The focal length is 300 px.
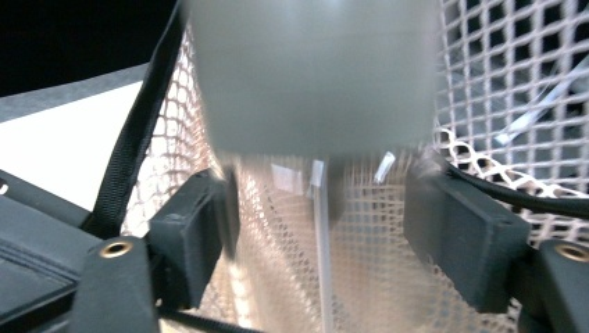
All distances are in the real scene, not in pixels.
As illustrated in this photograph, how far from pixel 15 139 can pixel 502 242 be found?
483 mm

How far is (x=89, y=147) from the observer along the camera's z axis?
0.37 metres

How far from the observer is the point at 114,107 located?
16.26 inches

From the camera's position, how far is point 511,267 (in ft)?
0.21

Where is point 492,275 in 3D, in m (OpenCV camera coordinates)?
(0.044, 0.024, 0.066)

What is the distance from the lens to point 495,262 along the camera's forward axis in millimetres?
66

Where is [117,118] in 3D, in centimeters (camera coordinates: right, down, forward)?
(-23.6, -6.4, 40.2)

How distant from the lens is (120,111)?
1.343 feet

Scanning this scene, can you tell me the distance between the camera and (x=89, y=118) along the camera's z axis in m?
0.40

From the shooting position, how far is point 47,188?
1.078 feet

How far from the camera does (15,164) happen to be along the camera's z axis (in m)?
0.34

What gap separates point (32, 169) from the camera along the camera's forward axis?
0.34m

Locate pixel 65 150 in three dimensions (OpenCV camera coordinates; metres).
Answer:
(-0.274, -0.019, 0.360)
